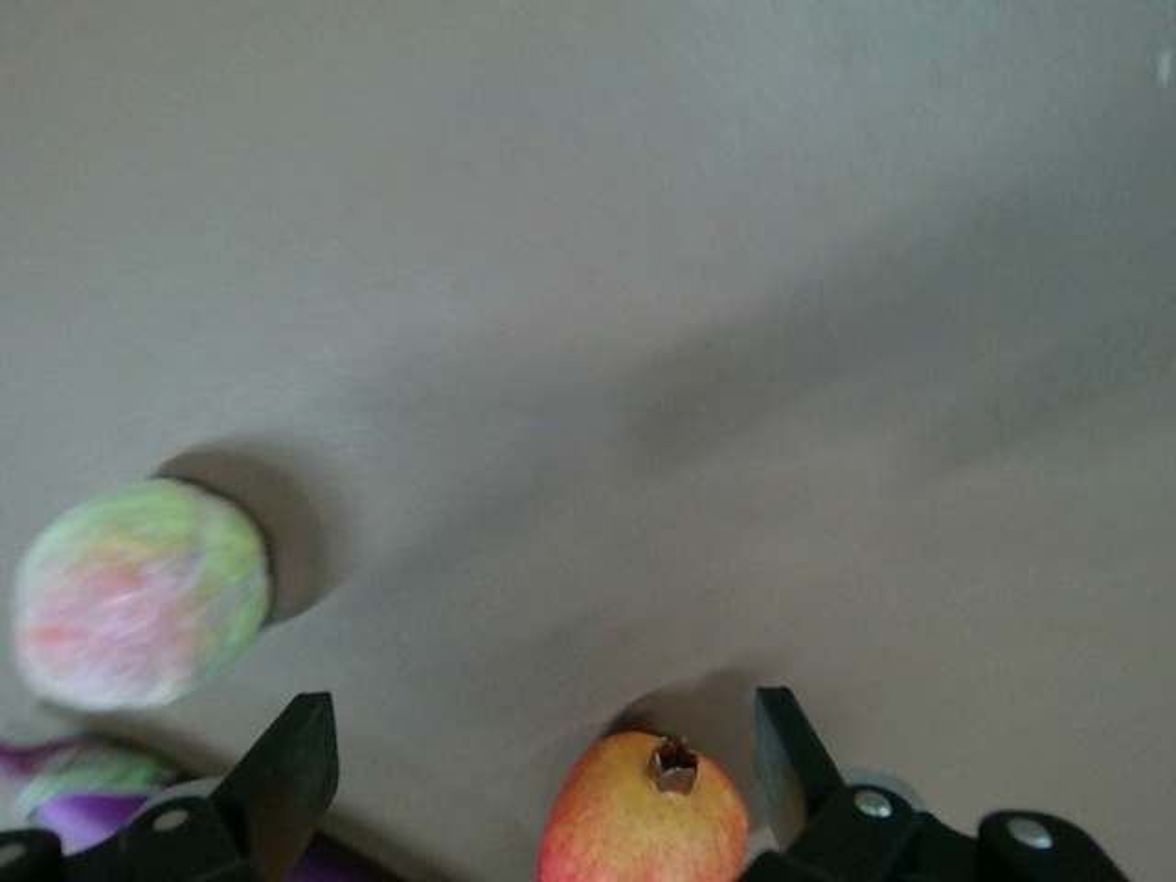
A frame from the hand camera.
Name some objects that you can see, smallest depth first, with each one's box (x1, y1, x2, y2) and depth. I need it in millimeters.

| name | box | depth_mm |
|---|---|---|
| pink green fuzzy ball | [13, 478, 270, 709] | 221 |
| red yellow pomegranate | [537, 731, 748, 882] | 245 |

